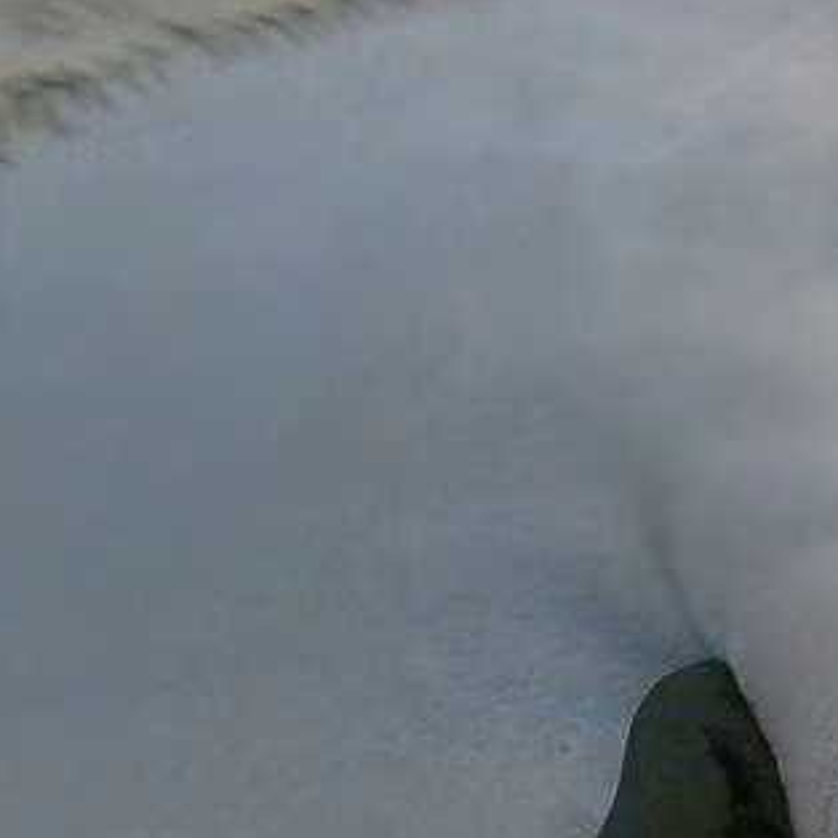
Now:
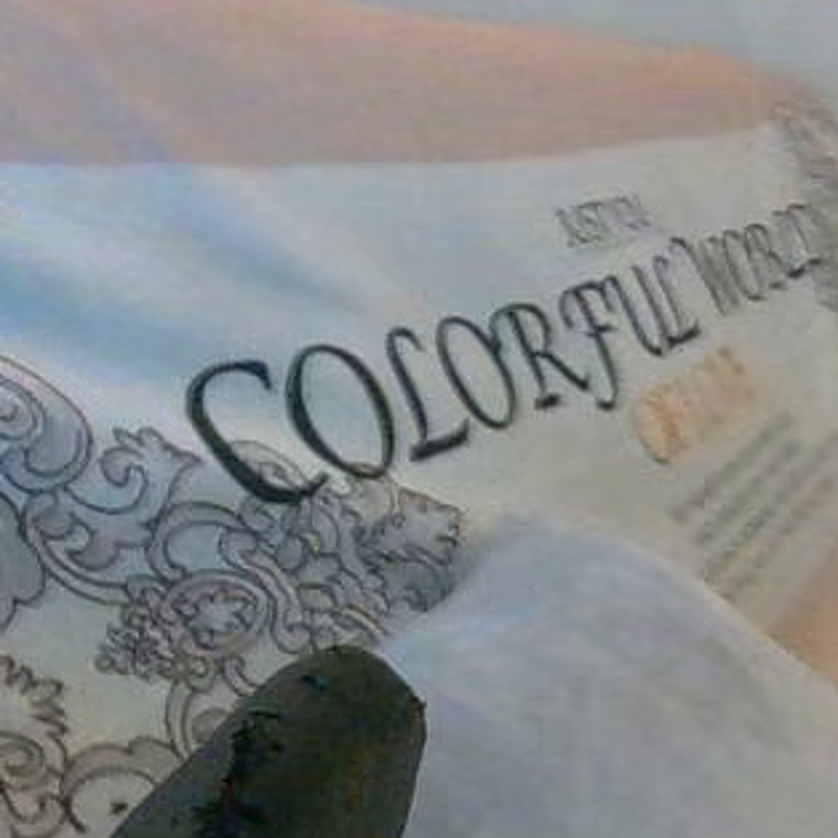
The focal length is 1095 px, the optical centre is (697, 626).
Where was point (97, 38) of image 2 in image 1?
out of view
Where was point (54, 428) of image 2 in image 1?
out of view
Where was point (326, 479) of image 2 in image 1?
out of view
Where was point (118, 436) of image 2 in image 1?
out of view
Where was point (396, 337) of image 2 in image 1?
out of view
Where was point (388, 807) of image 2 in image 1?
on the gripper
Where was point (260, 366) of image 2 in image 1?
out of view
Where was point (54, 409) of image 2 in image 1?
out of view
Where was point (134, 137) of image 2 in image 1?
out of view
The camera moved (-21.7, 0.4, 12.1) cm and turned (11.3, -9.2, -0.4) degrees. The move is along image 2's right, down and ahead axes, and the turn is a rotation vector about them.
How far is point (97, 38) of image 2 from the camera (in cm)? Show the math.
Match in image 1: out of view, so can't triangulate
Depth ≈ 38.8 cm
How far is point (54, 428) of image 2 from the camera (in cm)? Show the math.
Match in image 1: out of view, so can't triangulate
Depth ≈ 32.3 cm
